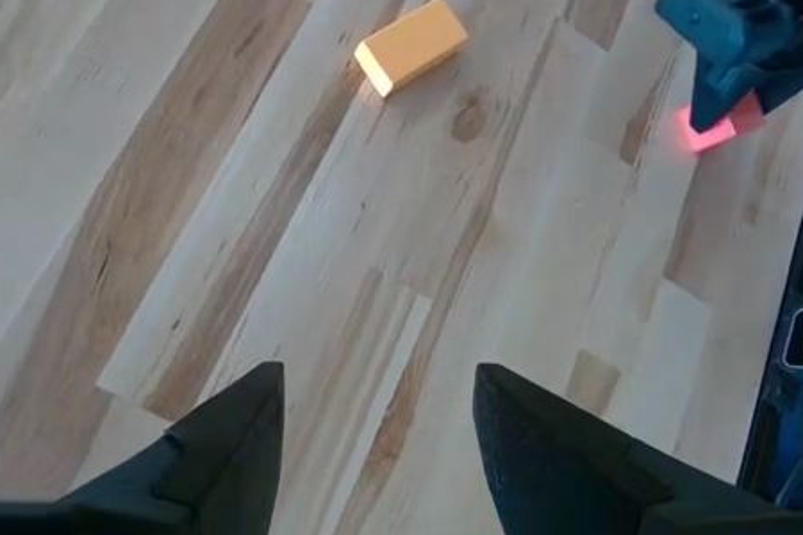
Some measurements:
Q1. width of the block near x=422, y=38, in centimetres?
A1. 3.1 cm.

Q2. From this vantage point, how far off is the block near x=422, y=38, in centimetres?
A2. 31.5 cm.

